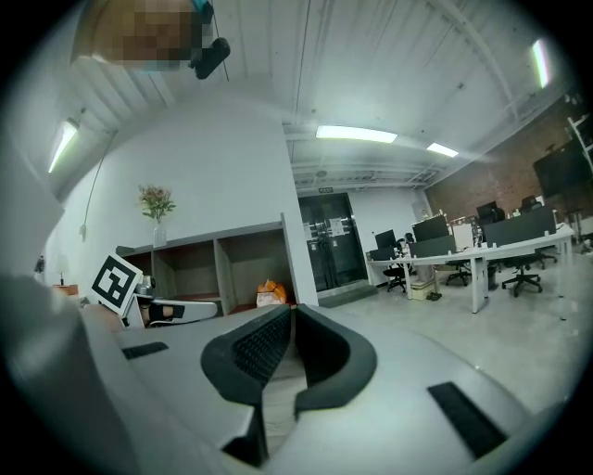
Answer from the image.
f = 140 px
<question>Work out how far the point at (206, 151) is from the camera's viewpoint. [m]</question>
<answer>Looks like 0.714 metres.</answer>
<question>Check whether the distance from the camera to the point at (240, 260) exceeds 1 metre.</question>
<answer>No.</answer>
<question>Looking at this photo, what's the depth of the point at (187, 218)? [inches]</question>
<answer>I'd say 24.9 inches.</answer>
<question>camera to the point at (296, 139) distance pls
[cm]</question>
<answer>Around 201.6 centimetres.</answer>
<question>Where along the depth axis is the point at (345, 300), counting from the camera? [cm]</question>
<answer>Looks like 301.4 centimetres.</answer>
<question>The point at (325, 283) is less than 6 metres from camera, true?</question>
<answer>Yes.</answer>
